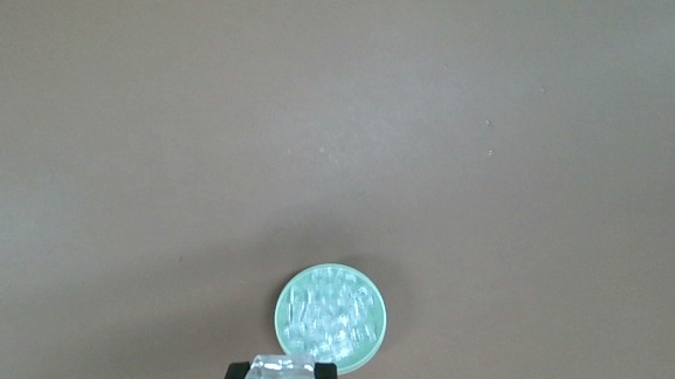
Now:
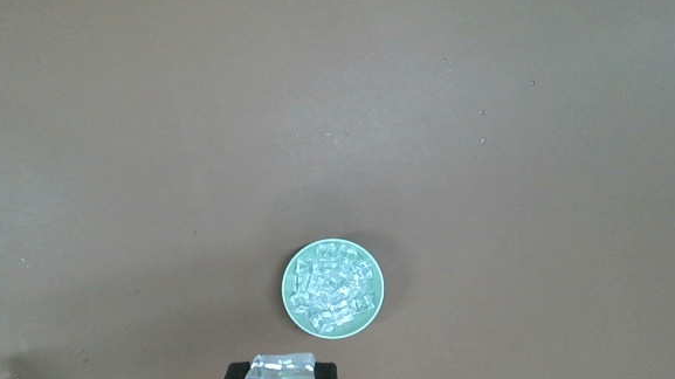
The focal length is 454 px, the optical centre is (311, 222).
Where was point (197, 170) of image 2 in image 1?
[180, 191]
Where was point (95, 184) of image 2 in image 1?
[71, 208]
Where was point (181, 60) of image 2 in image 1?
[162, 72]
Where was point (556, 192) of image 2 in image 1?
[570, 207]
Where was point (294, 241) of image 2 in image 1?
[287, 267]
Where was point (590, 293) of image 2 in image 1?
[609, 315]
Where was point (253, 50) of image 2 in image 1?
[239, 61]
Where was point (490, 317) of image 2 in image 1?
[502, 344]
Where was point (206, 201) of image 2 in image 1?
[191, 225]
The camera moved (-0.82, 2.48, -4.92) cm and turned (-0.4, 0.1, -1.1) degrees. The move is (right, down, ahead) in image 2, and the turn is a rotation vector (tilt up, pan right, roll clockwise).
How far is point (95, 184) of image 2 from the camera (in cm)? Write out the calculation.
In image 1: (71, 208)
Lens distortion: small
Corrected for the turn = (71, 208) rotated by (0.4, -0.1, 1.1) degrees = (70, 200)
Shift in x = 70 - 95 = -25 px
Pixels from centre = 70 - 311 = -241 px
Depth = (focal length * move right - pixels from centre * move ahead) / shift = (454 * (-0.82) - (-241) * (-4.92)) / (-25) = (-372.28 - 1185.72) / (-25) = -1558 / (-25) = 62.3 cm
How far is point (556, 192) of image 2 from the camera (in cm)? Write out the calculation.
In image 1: (570, 207)
Lens distortion: small
Corrected for the turn = (570, 207) rotated by (0.4, -0.1, 1.1) degrees = (569, 209)
Shift in y = 209 - 192 = 17 px
Pixels from centre = 209 - 222 = -13 px
Depth = (focal length * move down - pixels from centre * move ahead) / shift = (454 * 2.48 - (-13) * (-4.92)) / 17 = (1125.92 - 63.96) / 17 = 1061.96 / 17 = 62.5 cm
